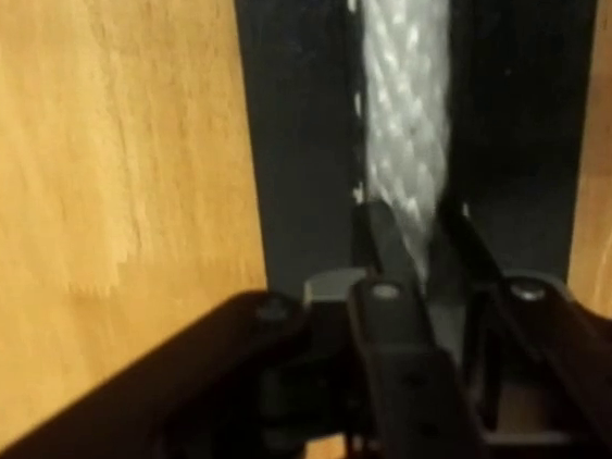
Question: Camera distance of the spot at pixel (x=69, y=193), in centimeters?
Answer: 26.3

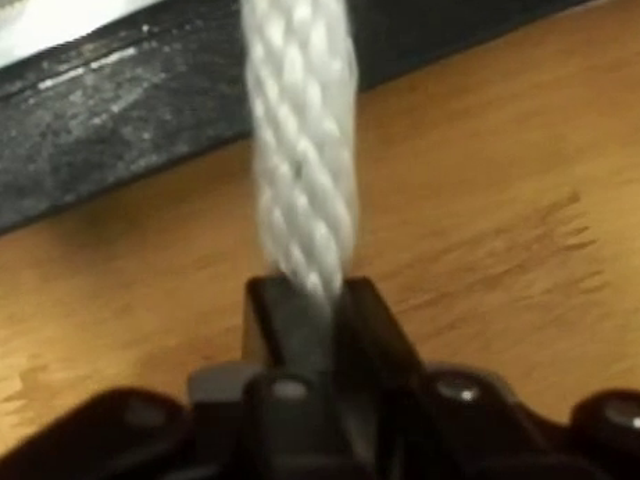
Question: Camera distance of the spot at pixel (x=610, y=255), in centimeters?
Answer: 23.8

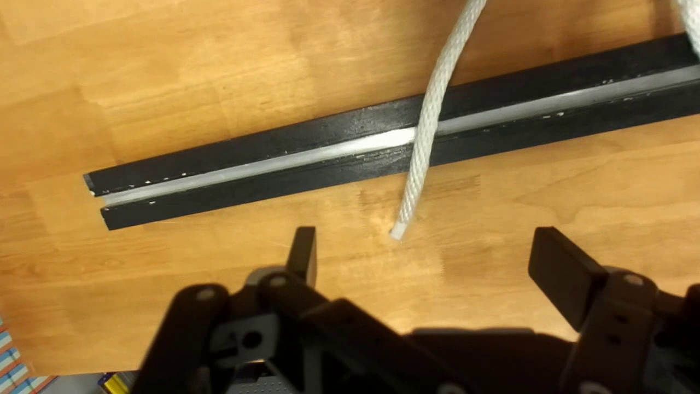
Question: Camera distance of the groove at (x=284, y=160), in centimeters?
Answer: 39.8

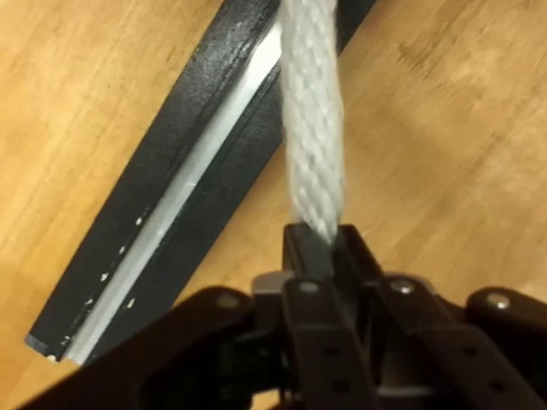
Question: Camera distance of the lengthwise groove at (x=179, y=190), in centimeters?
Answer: 33.0

